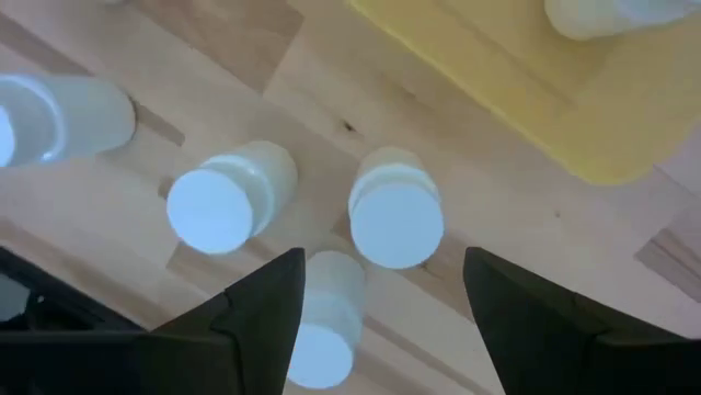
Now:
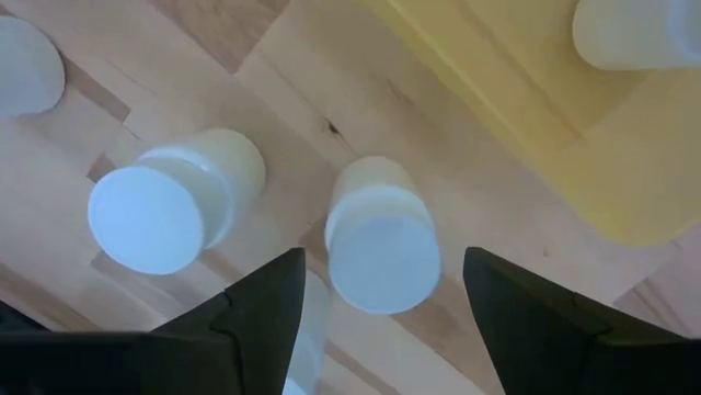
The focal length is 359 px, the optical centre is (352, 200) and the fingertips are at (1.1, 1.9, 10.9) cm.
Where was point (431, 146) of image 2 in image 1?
[435, 131]
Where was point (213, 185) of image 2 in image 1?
[256, 181]
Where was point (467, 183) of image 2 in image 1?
[471, 160]
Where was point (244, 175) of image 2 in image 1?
[280, 173]
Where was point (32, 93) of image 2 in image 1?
[109, 132]
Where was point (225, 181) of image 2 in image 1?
[265, 180]
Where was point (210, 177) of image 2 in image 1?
[254, 177]
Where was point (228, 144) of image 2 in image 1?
[265, 151]
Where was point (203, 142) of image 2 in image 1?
[246, 150]
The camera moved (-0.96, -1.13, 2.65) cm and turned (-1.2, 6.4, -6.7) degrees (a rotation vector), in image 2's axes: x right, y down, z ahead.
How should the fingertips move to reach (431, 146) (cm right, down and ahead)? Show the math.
In image 1: (435, 131)
Lens distortion: small
With the camera's turn undone = (435, 131) rotated by (1.2, -6.4, 6.7) degrees = (402, 132)
Disparity in x = 402 - 431 = -29 px
Pixels from centre = 402 - 352 = 50 px
Depth = (focal length * move right - pixels from centre * move ahead) / disparity = (359 * (-0.96) - 50 * 2.65) / (-29) = (-344.64 - 132.5) / (-29) = -477.14 / (-29) = 16.5 cm
Right of the camera = (x - centre x) * depth / focal length = (431 - 352) * 16.5 / 359 = 3.6 cm
Down from the camera = (y - centre y) * depth / focal length = (146 - 200) * 16.5 / 359 = -2.5 cm
Offset = (right, down, depth) - fingertips = (3.6, -2.5, 16.5) - (1.1, 1.9, 10.9) = (2.5, -4.4, 5.6) cm
Is that point where the fingertips would close? no
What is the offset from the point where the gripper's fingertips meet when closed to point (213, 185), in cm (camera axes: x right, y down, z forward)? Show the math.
In image 1: (256, 181)
Lens distortion: small
With the camera's turn undone = (256, 181) rotated by (1.2, -6.4, 6.7) degrees = (215, 159)
Disparity in y = 159 - 185 = -26 px
Pixels from centre = 159 - 200 = -41 px
Depth = (focal length * move down - pixels from centre * move ahead) / disparity = (359 * (-1.13) - (-41) * 2.65) / (-26) = (-405.67 - (-108.65)) / (-26) = -297.02 / (-26) = 11.4 cm
Right of the camera = (x - centre x) * depth / focal length = (213 - 352) * 11.4 / 359 = -4.4 cm
Down from the camera = (y - centre y) * depth / focal length = (185 - 200) * 11.4 / 359 = -0.5 cm
Offset = (right, down, depth) - fingertips = (-4.4, -0.5, 11.4) - (1.1, 1.9, 10.9) = (-5.5, -2.4, 0.5) cm
Is that point where the fingertips would close? no
